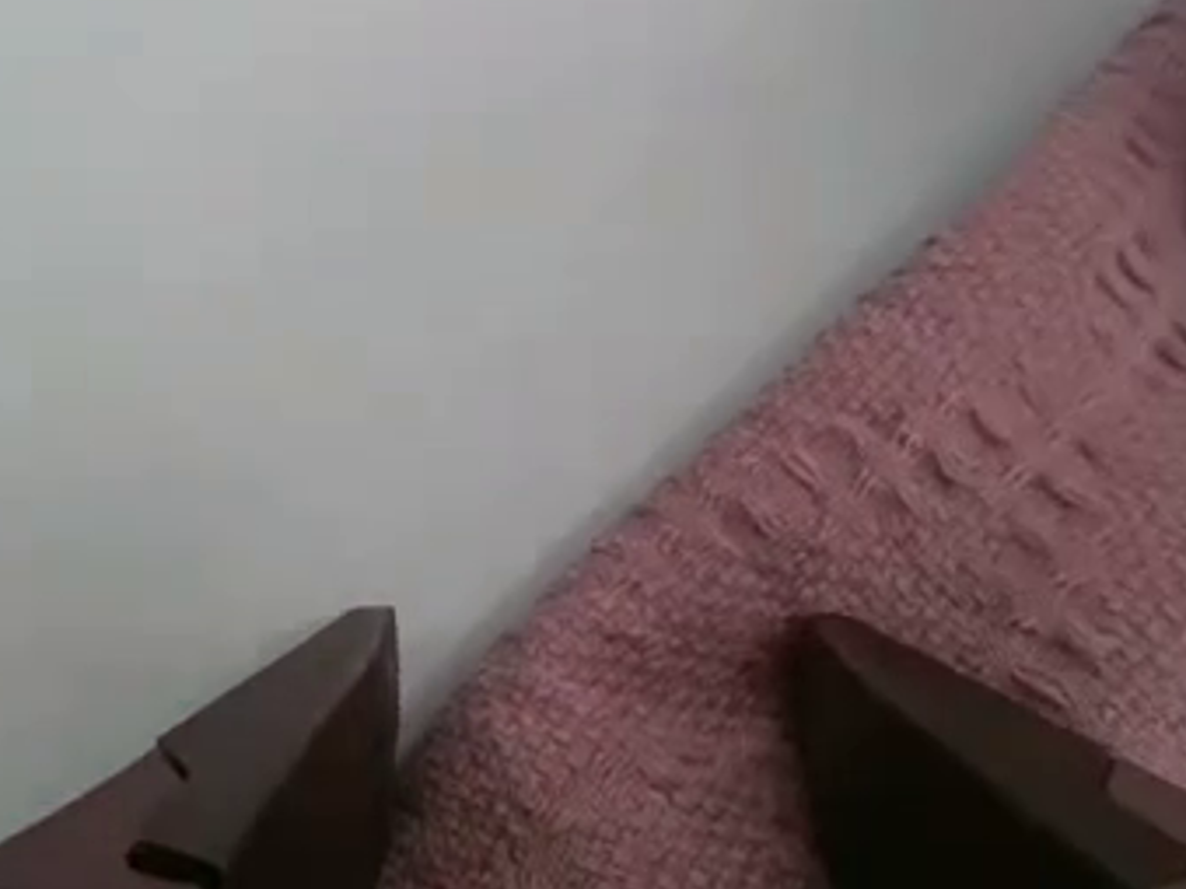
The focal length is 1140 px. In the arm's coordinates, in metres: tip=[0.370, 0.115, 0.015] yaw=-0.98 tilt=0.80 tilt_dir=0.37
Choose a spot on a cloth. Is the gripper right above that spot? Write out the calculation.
Cloth: pixel (690, 761)
Spot straight below the gripper: (570, 674)
Error right in the image ≈ 0.012 m
Error up in the image ≈ -0.008 m
Image right, in the arm's axes = (cos(yaw), sin(yaw)) = (cos(-0.98), sin(-0.98)) = (0.557, -0.830)
Image up, in the arm's axes = (-sin(yaw), cos(yaw)) = (0.830, 0.557)
Move = error right × image right + error up × image up = 0.012 × (0.557, -0.830) + (-0.008) × (0.830, 0.557) = (0.000, -0.014) m
New position = tip + move = (0.370, 0.115) + (0.000, -0.014) = (0.370, 0.101) m
Length of the move = √(0.000² + (-0.014)²) = 0.014 m
Lined up (within 0.02 m)? 0.014 < 0.02, so yes
